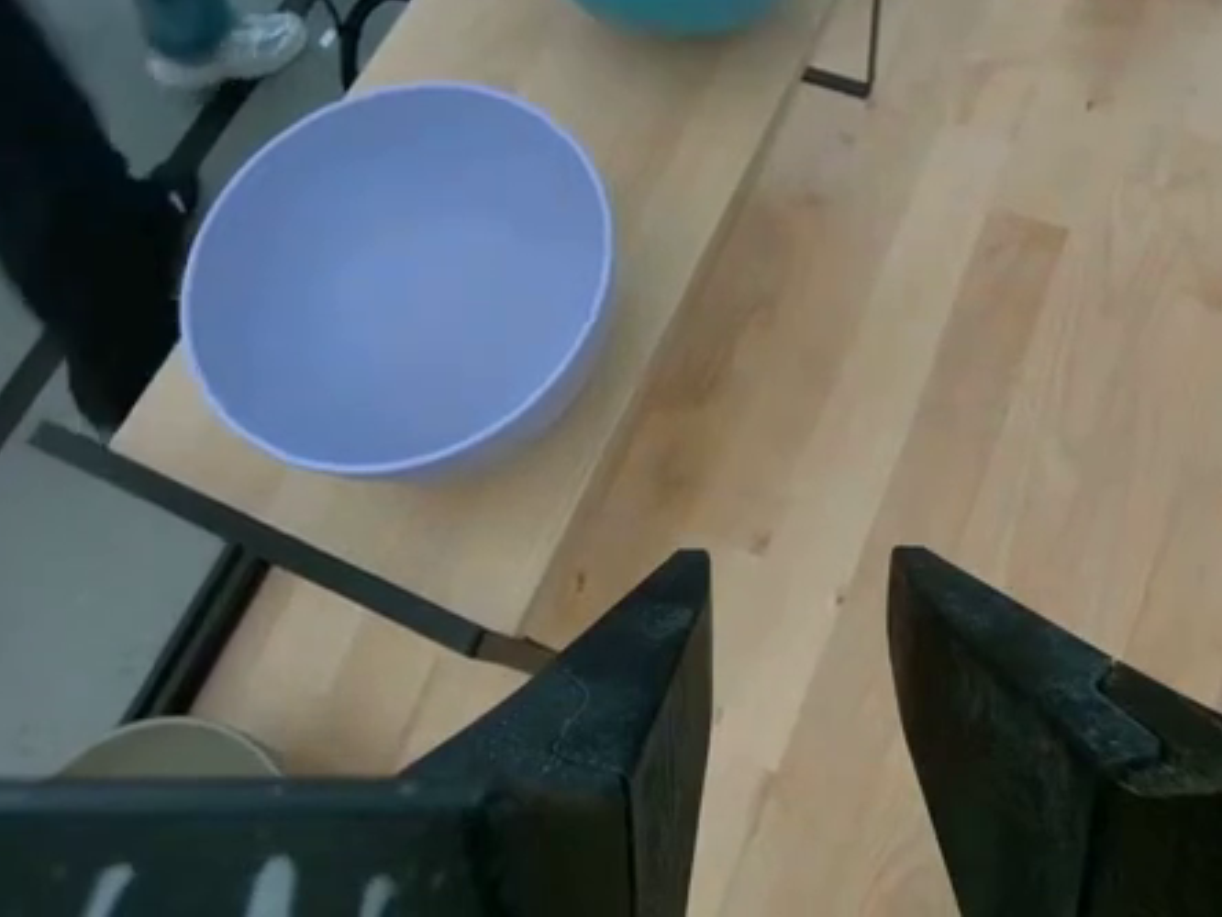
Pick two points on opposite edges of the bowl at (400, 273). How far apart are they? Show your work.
Actual size ≈ 14.5 cm
Opposite edges: (185, 280), (609, 280)
Apparent size = 609 - 185 = 424 px
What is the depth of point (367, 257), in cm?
34.7
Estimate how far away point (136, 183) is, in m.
1.655
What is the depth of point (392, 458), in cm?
30.5
